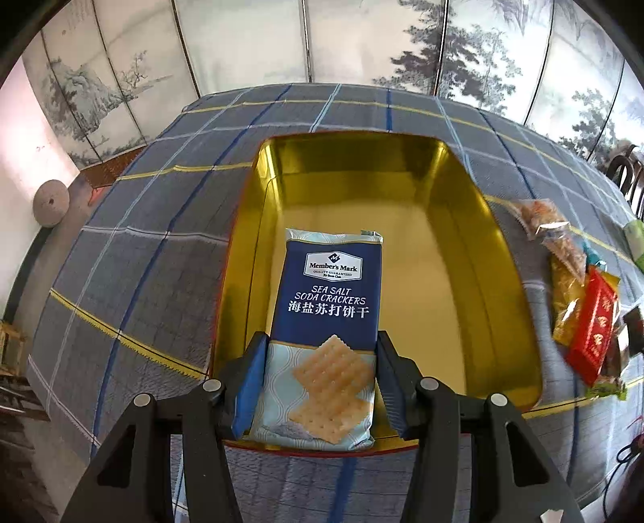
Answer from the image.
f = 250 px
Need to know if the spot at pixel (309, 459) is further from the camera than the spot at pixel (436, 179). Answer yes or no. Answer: No.
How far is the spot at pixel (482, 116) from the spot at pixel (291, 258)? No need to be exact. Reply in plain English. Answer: approx 20 in
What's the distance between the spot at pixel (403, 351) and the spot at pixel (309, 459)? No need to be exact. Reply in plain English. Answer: Roughly 4 in.
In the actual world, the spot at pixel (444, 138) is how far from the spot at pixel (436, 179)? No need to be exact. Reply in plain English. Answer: Around 5 in.
